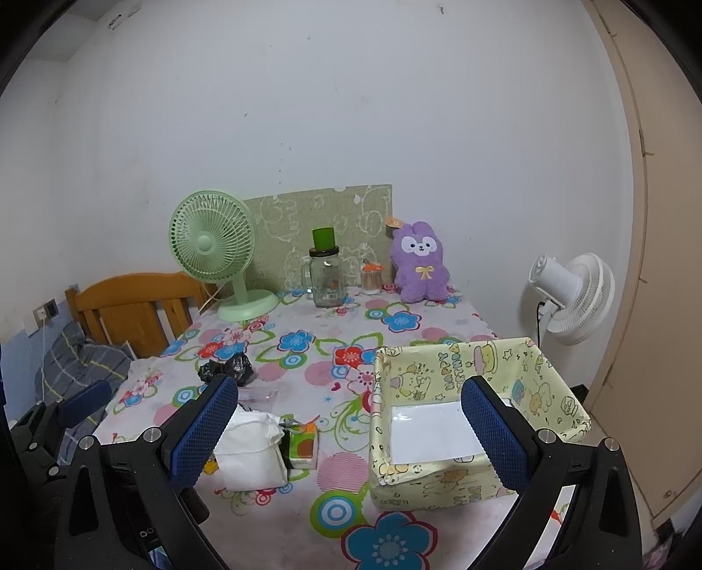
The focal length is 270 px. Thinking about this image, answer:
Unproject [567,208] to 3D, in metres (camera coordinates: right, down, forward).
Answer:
(0.749, -0.317, 0.661)

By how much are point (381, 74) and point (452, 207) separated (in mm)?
438

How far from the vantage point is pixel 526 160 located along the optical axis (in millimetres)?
620

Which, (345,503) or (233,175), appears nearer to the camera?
(345,503)

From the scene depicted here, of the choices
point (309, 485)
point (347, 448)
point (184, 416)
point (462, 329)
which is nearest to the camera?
point (184, 416)

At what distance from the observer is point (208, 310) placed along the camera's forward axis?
28.09 inches

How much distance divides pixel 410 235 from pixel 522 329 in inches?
22.44

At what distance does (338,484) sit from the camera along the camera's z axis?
23.9cm

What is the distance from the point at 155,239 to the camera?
0.73 metres

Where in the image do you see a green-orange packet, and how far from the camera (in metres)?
[301, 447], 0.263 metres

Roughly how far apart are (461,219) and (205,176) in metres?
0.77

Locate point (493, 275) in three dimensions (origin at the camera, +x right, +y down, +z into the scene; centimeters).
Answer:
(45.8, -8.1, 76.7)

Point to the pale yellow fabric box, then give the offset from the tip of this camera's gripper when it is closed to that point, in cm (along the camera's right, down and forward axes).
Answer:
(443, 478), offset (7.0, 9.6, 3.2)

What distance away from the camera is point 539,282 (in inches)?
24.19

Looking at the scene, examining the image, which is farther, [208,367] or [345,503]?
[208,367]

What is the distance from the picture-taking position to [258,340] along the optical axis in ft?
1.78

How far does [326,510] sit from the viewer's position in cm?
20.9

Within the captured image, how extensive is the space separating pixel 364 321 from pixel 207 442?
51.1cm

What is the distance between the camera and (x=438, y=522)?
18.1 cm
